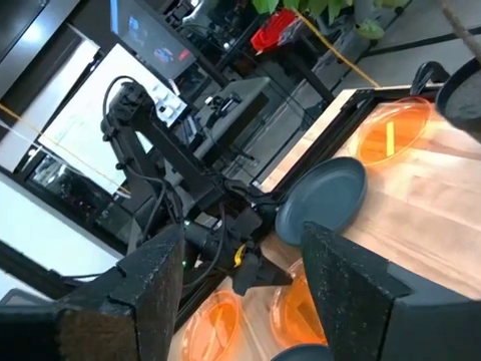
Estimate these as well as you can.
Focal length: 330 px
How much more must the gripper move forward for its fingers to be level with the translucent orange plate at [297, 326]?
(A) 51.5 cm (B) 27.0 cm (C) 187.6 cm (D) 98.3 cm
B

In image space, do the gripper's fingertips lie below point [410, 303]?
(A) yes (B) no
B

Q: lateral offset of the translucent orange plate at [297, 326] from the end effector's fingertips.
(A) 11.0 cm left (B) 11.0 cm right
B

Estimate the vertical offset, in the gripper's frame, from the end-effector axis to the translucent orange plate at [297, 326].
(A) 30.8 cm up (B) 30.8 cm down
B

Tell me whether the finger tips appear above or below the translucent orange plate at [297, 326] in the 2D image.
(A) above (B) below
A

